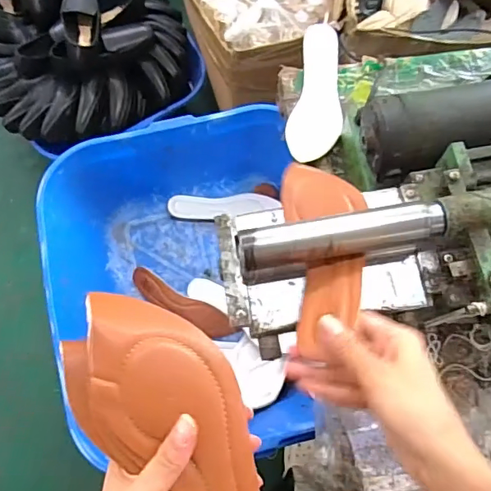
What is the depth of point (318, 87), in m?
0.732
